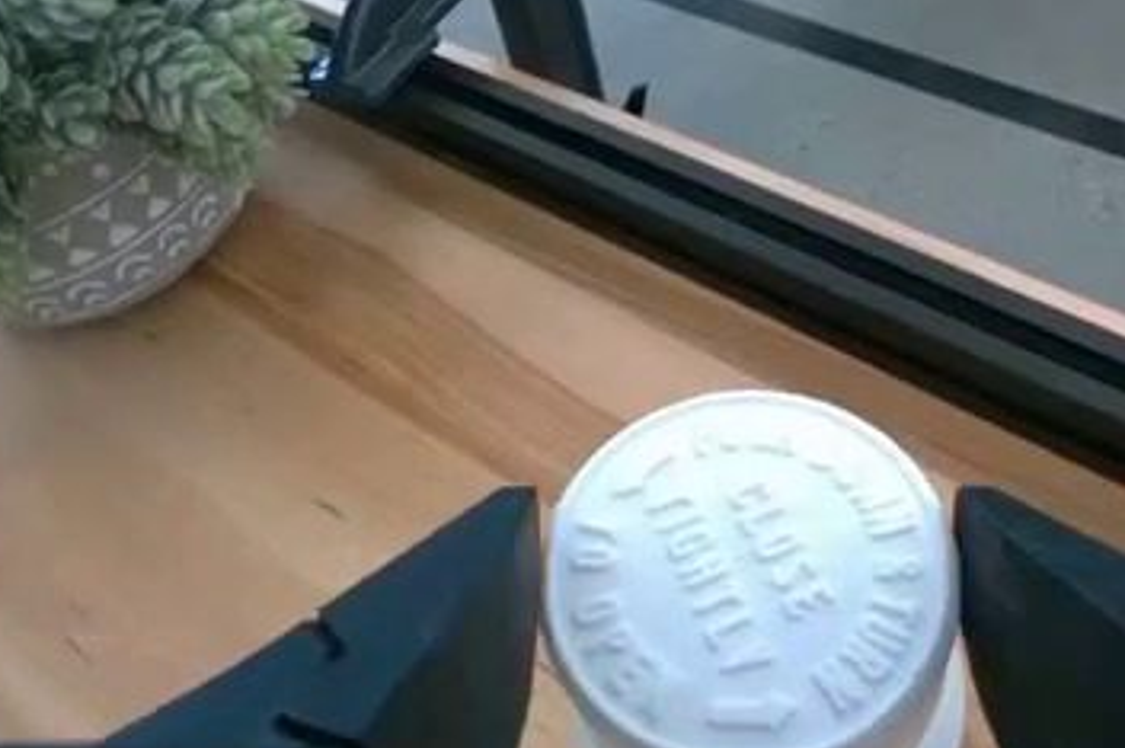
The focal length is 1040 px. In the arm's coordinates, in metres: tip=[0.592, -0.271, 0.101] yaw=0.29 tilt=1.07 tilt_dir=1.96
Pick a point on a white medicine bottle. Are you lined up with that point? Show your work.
White medicine bottle: at (746, 631)
Where the gripper would land if lowered vertically: (762, 526)
Offset right in the image ≈ -0.002 m
Offset up in the image ≈ -0.014 m
Image right, in the arm's axes = (cos(yaw), sin(yaw)) = (cos(0.29), sin(0.29)) = (0.958, 0.286)
Image up, in the arm's axes = (-sin(yaw), cos(yaw)) = (-0.286, 0.958)
Move = offset right * image right + offset up * image up = -0.002 * (0.958, 0.286) + (-0.014) * (-0.286, 0.958) = (0.002, -0.014) m
Goal = tip + move = (0.592, -0.271) + (0.002, -0.014) = (0.594, -0.285) m
Length of the move = sqrt(0.002^2 + (-0.014)^2) = 0.014 m
Lined up (within 0.02 m)? 0.014 < 0.02, so yes
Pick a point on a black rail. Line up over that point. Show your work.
Black rail: at (989, 375)
Where the gripper would land if lowered vertically: (762, 526)
Offset right in the image ≈ 0.043 m
Offset up in the image ≈ 0.079 m
Image right, in the arm's axes = (cos(yaw), sin(yaw)) = (cos(0.29), sin(0.29)) = (0.958, 0.286)
Image up, in the arm's axes = (-sin(yaw), cos(yaw)) = (-0.286, 0.958)
Move = offset right * image right + offset up * image up = 0.043 * (0.958, 0.286) + 0.079 * (-0.286, 0.958) = (0.019, 0.088) m
Goal = tip + move = (0.592, -0.271) + (0.019, 0.088) = (0.611, -0.183) m
Length of the move = sqrt(0.019^2 + 0.088^2) = 0.090 m
Already lined up (within 0.02 m)? 0.090 >= 0.02, so no
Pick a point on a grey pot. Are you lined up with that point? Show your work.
Grey pot: at (126, 234)
Where the gripper would land if lowered vertically: (762, 526)
Offset right in the image ≈ -0.151 m
Offset up in the image ≈ 0.124 m
Image right, in the arm's axes = (cos(yaw), sin(yaw)) = (cos(0.29), sin(0.29)) = (0.958, 0.286)
Image up, in the arm's axes = (-sin(yaw), cos(yaw)) = (-0.286, 0.958)
Move = offset right * image right + offset up * image up = -0.151 * (0.958, 0.286) + 0.124 * (-0.286, 0.958) = (-0.180, 0.076) m
Goal = tip + move = (0.592, -0.271) + (-0.180, 0.076) = (0.412, -0.195) m
Length of the move = sqrt((-0.180)^2 + 0.076^2) = 0.195 m
Lined up (within 0.02 m)? 0.195 >= 0.02, so no
